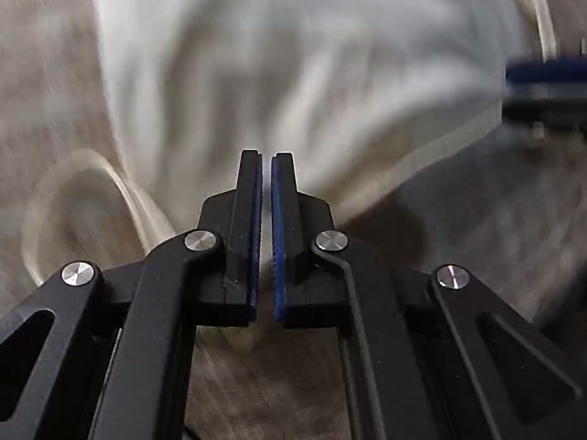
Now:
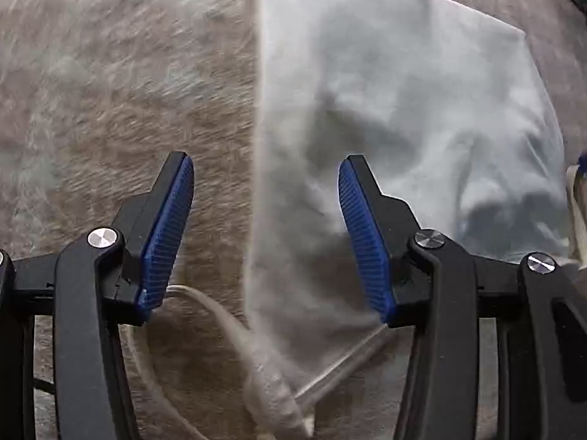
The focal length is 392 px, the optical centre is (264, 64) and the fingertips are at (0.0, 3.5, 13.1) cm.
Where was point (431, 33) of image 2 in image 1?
out of view
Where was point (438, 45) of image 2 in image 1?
out of view
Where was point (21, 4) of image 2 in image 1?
out of view
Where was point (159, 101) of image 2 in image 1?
[46, 130]
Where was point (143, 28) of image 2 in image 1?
[15, 69]
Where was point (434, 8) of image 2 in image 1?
out of view
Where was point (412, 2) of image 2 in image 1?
out of view
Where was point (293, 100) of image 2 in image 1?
[138, 82]
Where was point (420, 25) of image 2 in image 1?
out of view
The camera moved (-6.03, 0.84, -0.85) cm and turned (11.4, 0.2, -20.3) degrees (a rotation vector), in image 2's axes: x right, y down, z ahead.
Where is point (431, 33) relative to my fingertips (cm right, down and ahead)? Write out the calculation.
In image 1: out of view, so can't triangulate
Depth by eye ≈ 21.1 cm
Right of the camera ≈ 9.7 cm
Down from the camera ≈ -1.8 cm
From the fingertips = (right, down, depth) - fingertips = (9.7, -1.8, 21.1) - (0.0, 3.5, 13.1) = (9.7, -5.3, 8.0) cm
Is that point where the fingertips would close? no
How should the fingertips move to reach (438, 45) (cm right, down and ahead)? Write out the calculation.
In image 1: out of view, so can't triangulate
Depth by eye ≈ 21.0 cm
Right of the camera ≈ 10.0 cm
Down from the camera ≈ -1.1 cm
From the fingertips = (right, down, depth) - fingertips = (10.0, -1.1, 21.0) - (0.0, 3.5, 13.1) = (10.0, -4.6, 7.9) cm
Is that point where the fingertips would close? no
